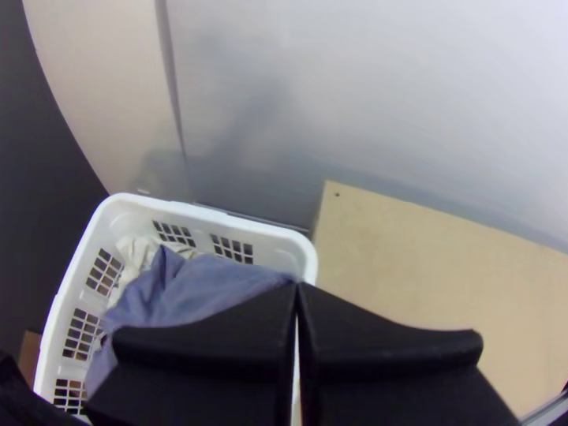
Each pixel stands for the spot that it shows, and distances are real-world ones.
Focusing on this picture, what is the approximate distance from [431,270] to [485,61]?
0.385 meters

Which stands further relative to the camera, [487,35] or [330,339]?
[487,35]

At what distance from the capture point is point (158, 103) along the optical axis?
606 millimetres

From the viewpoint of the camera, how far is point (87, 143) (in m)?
0.826

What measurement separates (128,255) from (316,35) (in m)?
0.514

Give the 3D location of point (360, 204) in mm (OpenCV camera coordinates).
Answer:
(138, -15, 476)

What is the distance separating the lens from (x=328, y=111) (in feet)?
1.695

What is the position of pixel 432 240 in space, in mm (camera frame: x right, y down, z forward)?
(273, 49, 447)

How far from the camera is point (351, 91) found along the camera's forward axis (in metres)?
0.465

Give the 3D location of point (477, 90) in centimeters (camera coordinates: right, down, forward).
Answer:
(34.8, -22.6, 36.4)

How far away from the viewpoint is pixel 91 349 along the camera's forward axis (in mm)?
381

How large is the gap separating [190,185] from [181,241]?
0.417 m

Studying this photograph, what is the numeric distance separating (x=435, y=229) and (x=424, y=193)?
0.185 m

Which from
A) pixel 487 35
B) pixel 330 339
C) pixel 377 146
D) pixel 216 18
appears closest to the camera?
pixel 330 339

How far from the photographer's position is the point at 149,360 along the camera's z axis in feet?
0.124

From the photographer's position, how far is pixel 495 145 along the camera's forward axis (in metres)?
0.438

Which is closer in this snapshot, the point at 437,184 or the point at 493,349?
the point at 493,349

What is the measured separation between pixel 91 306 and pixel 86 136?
0.715 meters

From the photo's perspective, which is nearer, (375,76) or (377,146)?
(375,76)

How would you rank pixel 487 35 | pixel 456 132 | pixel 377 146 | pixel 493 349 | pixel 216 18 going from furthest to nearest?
pixel 377 146 > pixel 456 132 > pixel 216 18 > pixel 493 349 > pixel 487 35

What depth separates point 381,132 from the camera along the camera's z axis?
1.700 feet

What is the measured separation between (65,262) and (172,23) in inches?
41.76

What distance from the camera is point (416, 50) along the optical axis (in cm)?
35.6
